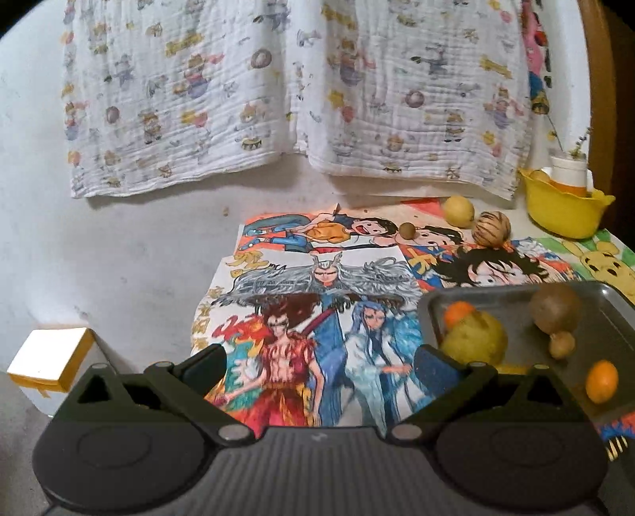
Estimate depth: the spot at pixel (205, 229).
55.0 cm
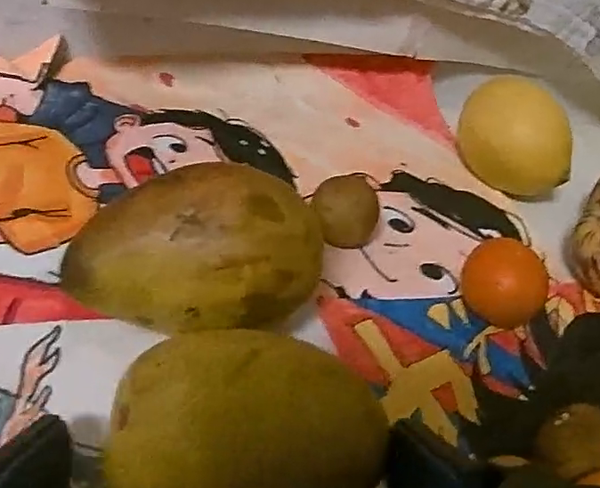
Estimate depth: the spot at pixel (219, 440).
12.0 cm
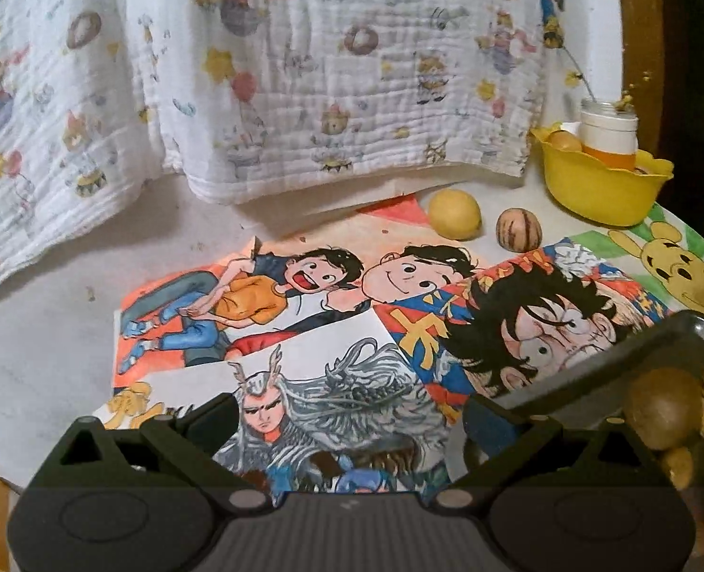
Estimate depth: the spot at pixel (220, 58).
22.1 cm
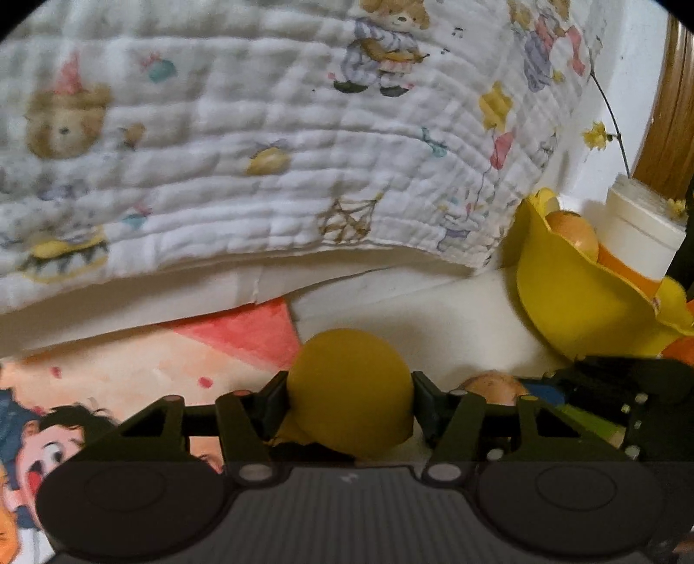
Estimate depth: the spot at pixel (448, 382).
19.6 cm
